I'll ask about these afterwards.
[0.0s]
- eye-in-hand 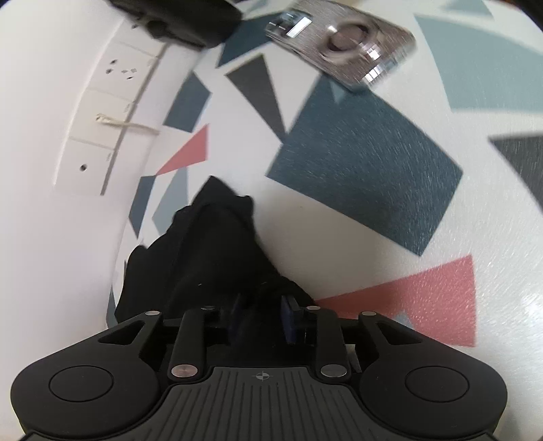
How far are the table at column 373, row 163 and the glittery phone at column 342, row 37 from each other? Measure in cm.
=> 12.2
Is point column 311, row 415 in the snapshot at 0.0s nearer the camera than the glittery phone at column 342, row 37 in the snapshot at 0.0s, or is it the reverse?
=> point column 311, row 415 in the snapshot at 0.0s
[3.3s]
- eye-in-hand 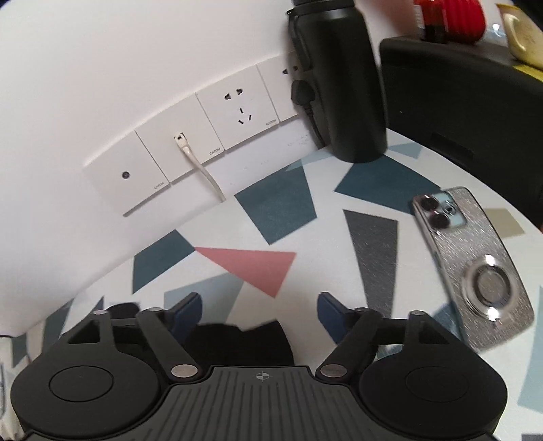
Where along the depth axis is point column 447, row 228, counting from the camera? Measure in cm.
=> 19.2
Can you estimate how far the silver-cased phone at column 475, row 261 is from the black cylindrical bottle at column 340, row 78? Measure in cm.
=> 23.6
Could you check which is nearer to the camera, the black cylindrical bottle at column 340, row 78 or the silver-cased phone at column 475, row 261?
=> silver-cased phone
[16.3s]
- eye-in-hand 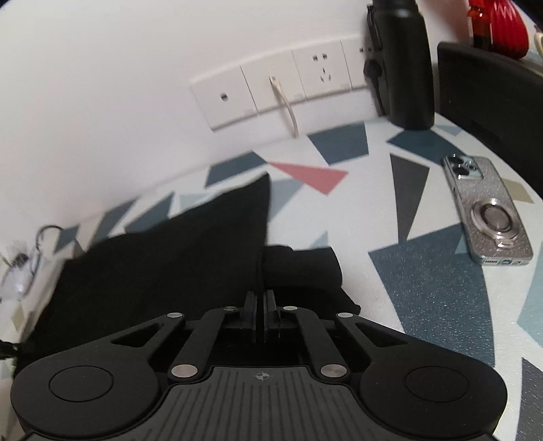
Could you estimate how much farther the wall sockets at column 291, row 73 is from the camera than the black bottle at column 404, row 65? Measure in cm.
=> 8.7
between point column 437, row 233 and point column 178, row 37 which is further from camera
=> point column 178, row 37
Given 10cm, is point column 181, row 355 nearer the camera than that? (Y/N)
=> Y
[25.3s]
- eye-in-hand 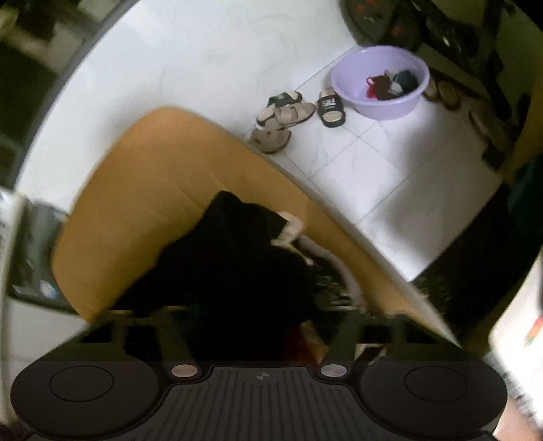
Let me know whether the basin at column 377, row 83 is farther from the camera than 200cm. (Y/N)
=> N
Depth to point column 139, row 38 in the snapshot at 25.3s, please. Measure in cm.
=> 73.2
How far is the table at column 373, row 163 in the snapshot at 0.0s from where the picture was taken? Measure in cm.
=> 15.6
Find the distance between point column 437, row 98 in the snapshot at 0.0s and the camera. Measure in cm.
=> 12.3
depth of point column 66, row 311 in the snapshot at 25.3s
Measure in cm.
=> 87.1
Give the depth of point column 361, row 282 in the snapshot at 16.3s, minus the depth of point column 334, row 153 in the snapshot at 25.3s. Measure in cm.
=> -80.9
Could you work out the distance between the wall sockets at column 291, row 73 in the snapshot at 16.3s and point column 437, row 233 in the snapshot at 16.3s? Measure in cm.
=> 32.4
